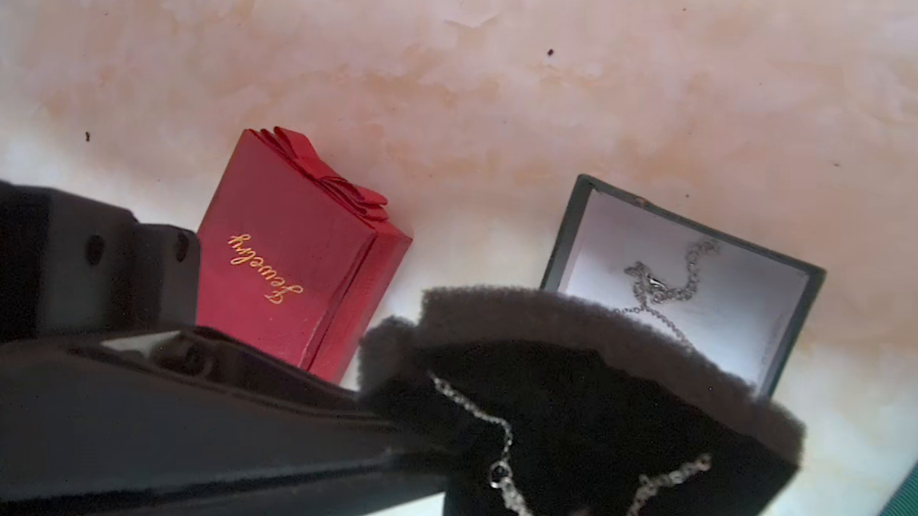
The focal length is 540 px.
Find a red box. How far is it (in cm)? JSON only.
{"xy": [303, 248], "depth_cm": 21.8}
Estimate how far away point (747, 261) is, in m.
0.192
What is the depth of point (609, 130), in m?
0.213
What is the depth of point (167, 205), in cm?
30.0
